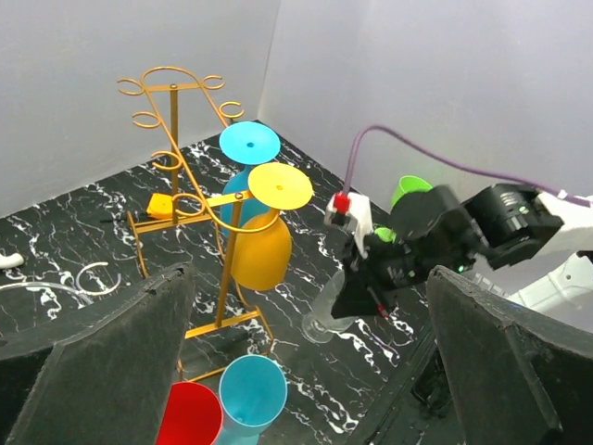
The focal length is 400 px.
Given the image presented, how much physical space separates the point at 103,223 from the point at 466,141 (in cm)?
74.3

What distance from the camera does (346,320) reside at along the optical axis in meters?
0.580

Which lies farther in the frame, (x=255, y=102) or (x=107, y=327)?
(x=255, y=102)

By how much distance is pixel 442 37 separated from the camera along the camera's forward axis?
0.747 meters

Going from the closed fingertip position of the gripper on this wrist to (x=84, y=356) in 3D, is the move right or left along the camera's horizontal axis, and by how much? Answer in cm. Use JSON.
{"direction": "left", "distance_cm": 4.8}

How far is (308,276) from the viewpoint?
2.704ft

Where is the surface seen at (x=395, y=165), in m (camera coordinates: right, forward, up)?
(0.237, 0.949, 0.136)

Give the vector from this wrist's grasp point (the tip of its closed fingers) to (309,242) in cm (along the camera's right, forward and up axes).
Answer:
(2.4, 74.0, -2.5)

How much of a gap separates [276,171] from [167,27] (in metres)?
0.483

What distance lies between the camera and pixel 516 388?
0.083 m

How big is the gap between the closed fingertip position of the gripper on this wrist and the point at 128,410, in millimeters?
73

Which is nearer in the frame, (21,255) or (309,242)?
(21,255)

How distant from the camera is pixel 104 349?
0.089 m

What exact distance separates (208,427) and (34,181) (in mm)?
568

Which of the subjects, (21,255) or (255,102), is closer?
(21,255)

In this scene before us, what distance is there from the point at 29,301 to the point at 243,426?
42.9cm

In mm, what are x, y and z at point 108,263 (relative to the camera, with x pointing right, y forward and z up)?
(-335, 730, -74)

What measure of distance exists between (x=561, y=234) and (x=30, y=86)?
778mm

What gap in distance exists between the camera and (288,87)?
1.058m

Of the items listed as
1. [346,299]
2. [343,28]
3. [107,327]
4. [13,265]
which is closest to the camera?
[107,327]

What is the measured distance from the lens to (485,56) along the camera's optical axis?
711 mm

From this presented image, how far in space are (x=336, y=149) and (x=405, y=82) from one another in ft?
0.882

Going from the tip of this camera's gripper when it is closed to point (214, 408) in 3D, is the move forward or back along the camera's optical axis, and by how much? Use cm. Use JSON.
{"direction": "forward", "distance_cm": 31.3}

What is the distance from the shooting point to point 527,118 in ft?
2.339

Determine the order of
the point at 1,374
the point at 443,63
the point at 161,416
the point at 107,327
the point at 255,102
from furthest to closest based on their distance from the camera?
the point at 255,102 > the point at 443,63 > the point at 161,416 > the point at 107,327 > the point at 1,374

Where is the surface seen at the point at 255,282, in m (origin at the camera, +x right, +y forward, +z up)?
(-0.055, 0.545, -0.081)

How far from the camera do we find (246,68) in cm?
102.1
